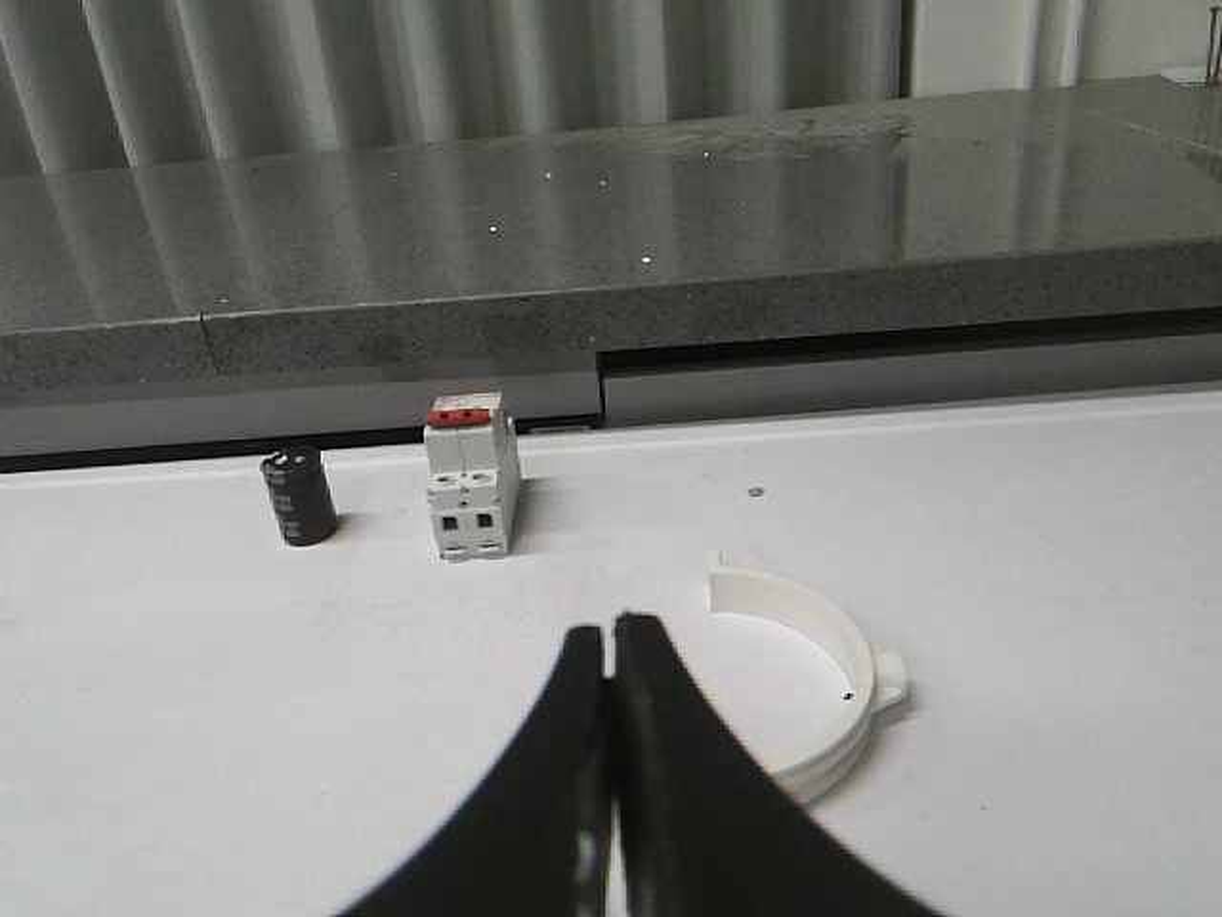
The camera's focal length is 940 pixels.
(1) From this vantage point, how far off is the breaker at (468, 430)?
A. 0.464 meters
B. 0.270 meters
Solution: A
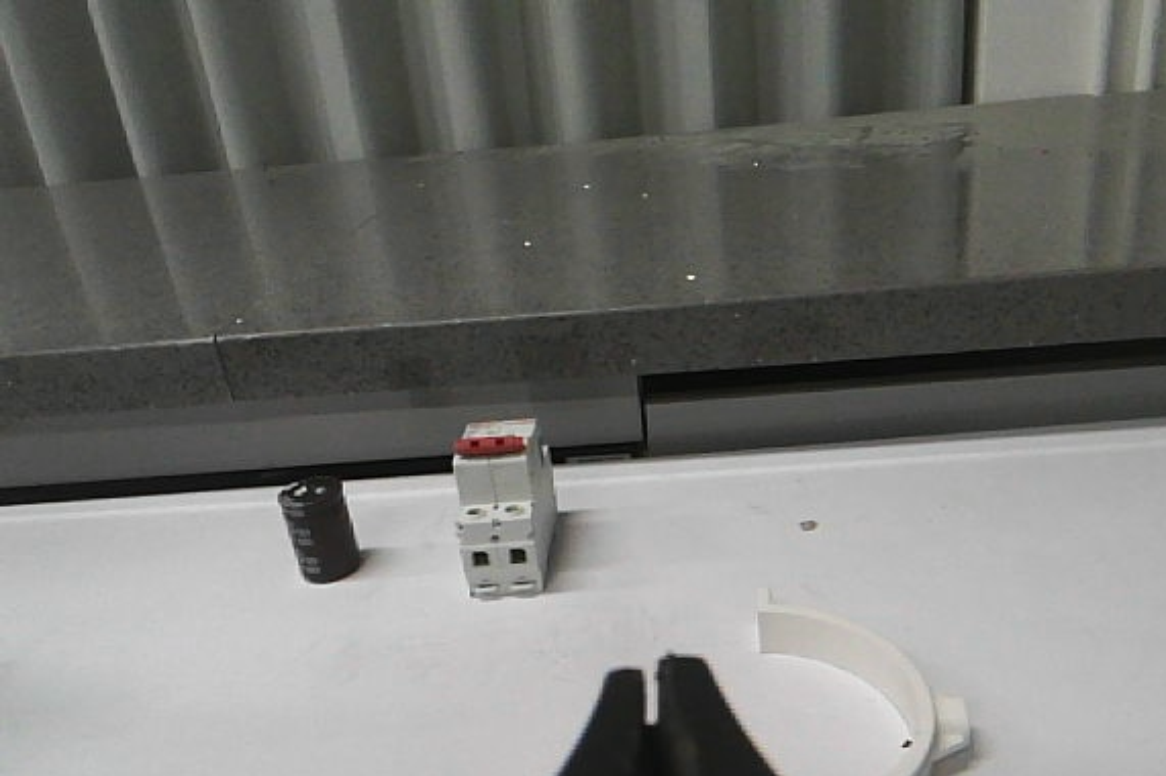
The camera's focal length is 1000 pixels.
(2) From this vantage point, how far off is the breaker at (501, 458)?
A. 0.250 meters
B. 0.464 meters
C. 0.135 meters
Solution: B
